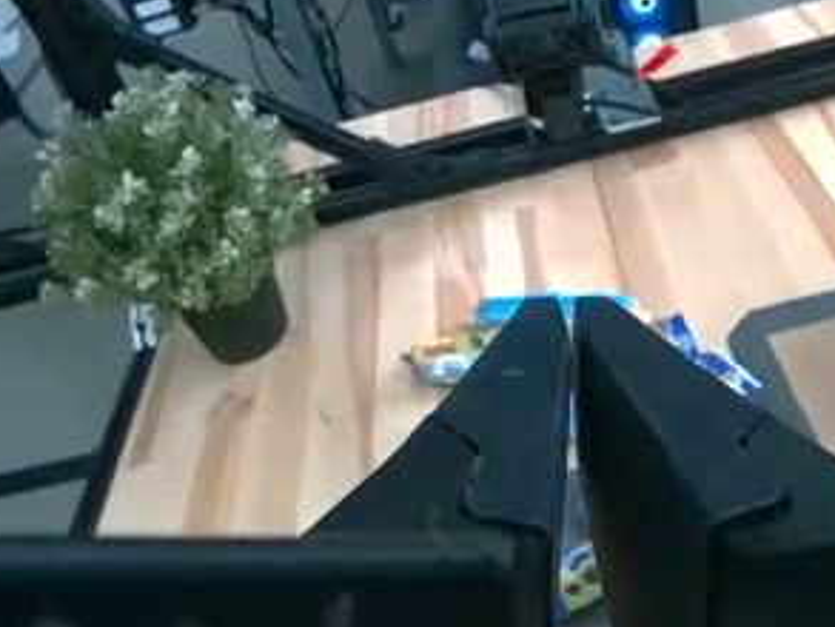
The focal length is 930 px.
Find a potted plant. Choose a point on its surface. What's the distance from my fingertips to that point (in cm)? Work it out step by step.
Where the fingertips would meet: at (585, 343), depth ~ 10.9 cm
Potted plant: at (169, 195), depth ~ 57.7 cm
Ahead = object depth - fingertip depth = 57.7 - 10.9 = 46.8 cm
Right of the fingertips ~ -21.3 cm
Down from the fingertips ~ -1.2 cm
Distance = sqrt(ahead**2 + right**2 + down**2) = sqrt(46.8**2 + (-21.3)**2 + (-1.2)**2) = 51.4 cm
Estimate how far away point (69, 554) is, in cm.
3.4
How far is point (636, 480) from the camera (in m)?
0.079
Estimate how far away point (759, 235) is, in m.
0.673
